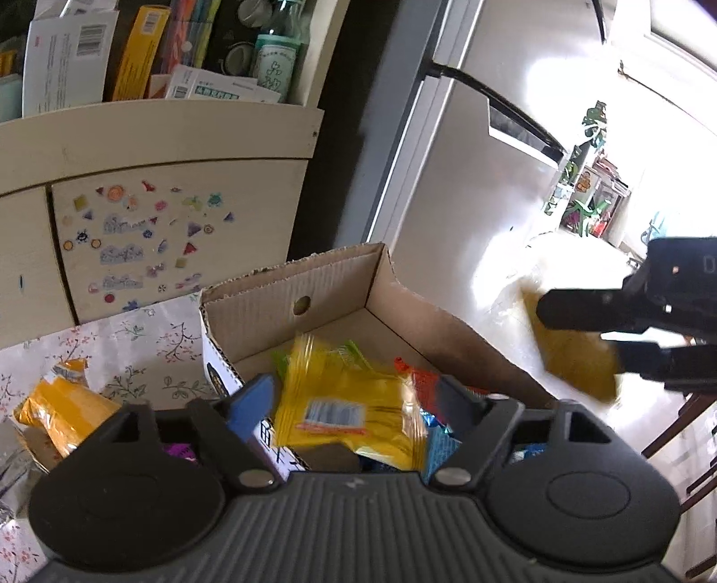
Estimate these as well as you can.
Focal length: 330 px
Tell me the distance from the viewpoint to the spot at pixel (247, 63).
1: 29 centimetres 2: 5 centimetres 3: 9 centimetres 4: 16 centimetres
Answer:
1
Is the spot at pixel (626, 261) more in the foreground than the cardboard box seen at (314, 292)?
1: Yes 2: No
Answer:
2
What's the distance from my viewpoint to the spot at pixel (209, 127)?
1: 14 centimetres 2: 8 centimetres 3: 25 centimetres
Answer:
3
